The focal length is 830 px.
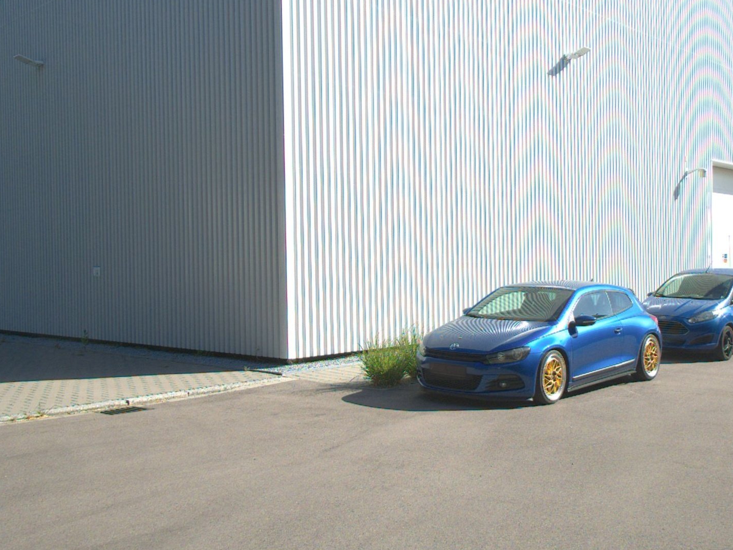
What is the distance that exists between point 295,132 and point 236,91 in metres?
1.51

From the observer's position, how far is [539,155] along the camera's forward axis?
17.9m

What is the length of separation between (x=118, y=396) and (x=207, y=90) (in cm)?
589

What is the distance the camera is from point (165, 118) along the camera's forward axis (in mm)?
15559

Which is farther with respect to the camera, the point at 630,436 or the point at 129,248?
the point at 129,248

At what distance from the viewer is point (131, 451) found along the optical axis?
7.43m

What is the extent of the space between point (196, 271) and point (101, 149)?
418 cm

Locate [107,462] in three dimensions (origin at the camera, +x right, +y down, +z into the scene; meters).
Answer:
(-2.13, 1.48, 6.97)

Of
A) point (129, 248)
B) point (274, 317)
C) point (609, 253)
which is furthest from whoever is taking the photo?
point (609, 253)

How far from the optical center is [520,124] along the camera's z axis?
17.5 m

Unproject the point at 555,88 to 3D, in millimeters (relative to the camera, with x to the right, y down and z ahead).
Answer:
(4236, -3989, 18331)

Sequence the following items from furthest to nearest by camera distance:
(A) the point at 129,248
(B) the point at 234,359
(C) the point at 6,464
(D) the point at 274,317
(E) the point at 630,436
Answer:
1. (A) the point at 129,248
2. (B) the point at 234,359
3. (D) the point at 274,317
4. (E) the point at 630,436
5. (C) the point at 6,464

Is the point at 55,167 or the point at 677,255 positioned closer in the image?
the point at 55,167

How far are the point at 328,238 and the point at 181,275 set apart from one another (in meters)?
3.23

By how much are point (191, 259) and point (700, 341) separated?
889 cm

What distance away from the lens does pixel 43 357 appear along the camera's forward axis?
1596cm

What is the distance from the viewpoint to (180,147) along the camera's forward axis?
1511 centimetres

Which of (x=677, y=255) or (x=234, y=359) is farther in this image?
(x=677, y=255)

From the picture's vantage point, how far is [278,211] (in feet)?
43.3

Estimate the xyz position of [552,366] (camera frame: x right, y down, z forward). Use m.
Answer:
(2.18, 1.03, 9.62)

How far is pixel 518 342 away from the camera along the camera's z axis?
31.0ft

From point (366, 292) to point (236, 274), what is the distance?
221 cm

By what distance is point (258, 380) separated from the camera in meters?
12.0
